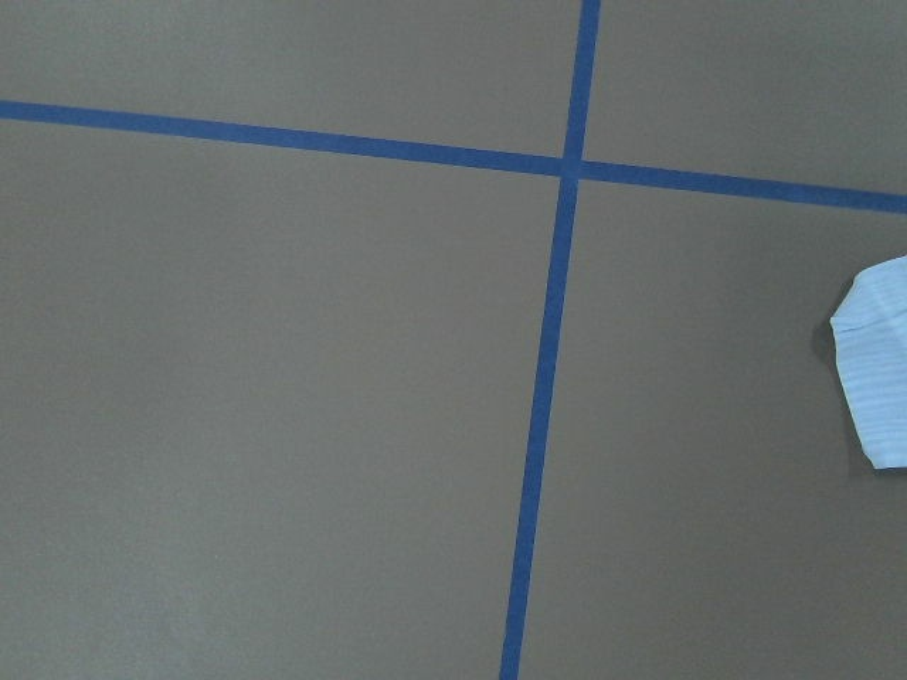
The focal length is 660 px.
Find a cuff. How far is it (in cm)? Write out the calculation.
Position in the image: (876, 363)
Edge pixels: (868, 268), (868, 459)
Size in pixels = 459 - 268 = 191 px
Real size ≈ 9.9 cm
Distance from the camera = focal length * real size / size in pixels = 660 * 9.9 / 191 = 34.2 cm
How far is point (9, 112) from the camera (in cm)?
36.7
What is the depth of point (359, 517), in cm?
36.0
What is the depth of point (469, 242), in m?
0.354
